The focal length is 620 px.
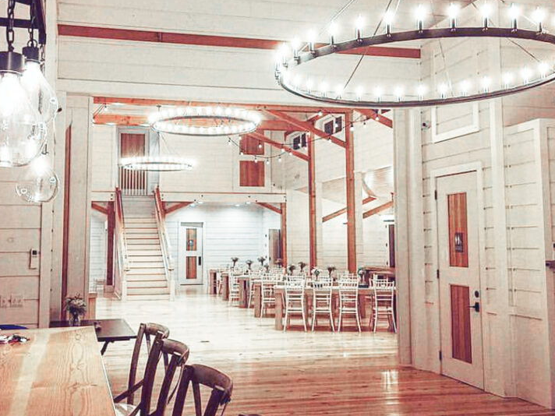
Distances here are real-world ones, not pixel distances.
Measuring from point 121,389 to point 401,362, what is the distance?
3.53 meters

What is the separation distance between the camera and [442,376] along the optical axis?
7453mm

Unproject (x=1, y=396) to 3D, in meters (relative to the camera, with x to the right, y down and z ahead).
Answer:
(-1.00, 0.68, 2.21)

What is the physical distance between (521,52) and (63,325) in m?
5.53

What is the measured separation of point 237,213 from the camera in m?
22.2

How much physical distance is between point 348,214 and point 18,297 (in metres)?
10.9

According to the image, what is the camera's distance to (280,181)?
2127cm

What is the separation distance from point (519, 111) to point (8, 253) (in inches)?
207

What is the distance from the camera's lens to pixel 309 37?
4.43 m

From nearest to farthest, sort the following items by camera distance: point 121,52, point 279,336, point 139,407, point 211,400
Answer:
point 211,400 → point 139,407 → point 121,52 → point 279,336

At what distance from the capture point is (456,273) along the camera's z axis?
7.26 m

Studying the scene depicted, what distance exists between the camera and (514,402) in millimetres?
6320

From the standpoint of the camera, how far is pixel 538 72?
6497 mm

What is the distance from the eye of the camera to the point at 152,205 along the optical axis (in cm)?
2035

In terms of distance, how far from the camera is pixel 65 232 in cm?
736

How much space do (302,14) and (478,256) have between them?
344 centimetres

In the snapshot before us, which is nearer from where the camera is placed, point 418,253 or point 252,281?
point 418,253

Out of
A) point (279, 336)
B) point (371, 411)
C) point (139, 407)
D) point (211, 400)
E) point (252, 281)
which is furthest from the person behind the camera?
point (252, 281)

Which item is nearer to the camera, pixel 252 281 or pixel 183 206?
pixel 252 281

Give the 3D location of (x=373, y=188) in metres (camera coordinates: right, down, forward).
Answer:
(2.65, -0.54, 17.49)

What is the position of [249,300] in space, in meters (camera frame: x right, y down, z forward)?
(-0.67, 2.14, 14.55)

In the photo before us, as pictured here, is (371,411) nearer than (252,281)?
Yes

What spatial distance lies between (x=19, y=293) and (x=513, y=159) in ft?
16.3
